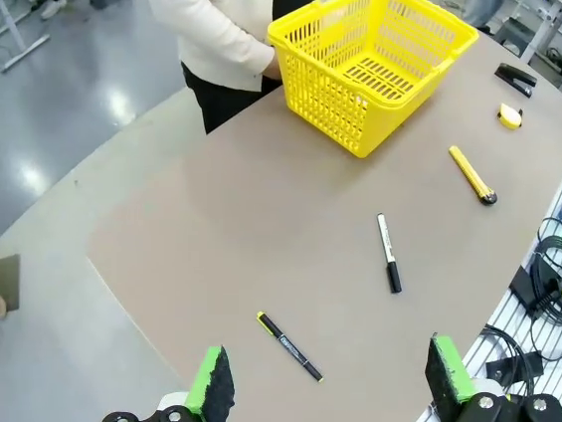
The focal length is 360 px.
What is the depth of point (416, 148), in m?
0.676
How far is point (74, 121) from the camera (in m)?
1.689
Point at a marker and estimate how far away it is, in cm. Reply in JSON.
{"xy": [388, 251], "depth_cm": 57.7}
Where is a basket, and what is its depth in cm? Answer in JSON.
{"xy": [370, 61], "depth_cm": 76.1}
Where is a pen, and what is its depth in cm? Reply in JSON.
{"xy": [289, 344], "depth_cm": 50.0}
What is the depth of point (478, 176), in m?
0.669
